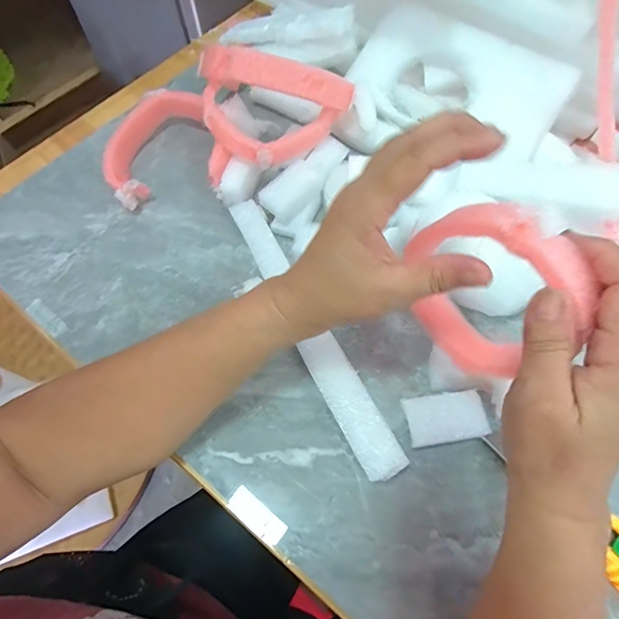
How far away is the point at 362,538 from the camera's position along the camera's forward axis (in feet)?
0.882

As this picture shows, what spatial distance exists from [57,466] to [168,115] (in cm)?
34.4

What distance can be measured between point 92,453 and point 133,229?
0.212m

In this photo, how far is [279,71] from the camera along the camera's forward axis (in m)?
0.344

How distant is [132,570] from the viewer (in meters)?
0.369

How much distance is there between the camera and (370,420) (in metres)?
0.282

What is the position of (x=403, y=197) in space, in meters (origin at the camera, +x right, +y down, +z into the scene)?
(0.044, -0.053, 0.198)

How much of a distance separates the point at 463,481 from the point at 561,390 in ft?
0.442

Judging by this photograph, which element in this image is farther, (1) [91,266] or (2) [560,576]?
(1) [91,266]

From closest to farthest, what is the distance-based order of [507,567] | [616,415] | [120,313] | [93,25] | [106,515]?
[616,415] < [507,567] < [120,313] < [106,515] < [93,25]

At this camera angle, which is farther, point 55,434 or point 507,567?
point 55,434

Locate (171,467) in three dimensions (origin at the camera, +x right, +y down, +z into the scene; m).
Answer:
(-0.308, 0.351, 0.938)

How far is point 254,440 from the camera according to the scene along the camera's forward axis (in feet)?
0.982

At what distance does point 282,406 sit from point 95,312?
17.9 centimetres

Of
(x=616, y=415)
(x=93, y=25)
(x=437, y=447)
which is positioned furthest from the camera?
(x=93, y=25)

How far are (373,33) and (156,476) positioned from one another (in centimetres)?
92.2

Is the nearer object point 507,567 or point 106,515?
point 507,567

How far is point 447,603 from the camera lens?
0.250 m

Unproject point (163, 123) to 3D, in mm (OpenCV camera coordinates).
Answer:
(-151, -192, 435)

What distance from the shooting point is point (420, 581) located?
0.257 metres

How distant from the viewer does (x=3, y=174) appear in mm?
442

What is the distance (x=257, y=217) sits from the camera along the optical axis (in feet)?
1.191

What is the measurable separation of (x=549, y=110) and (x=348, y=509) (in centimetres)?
37.8
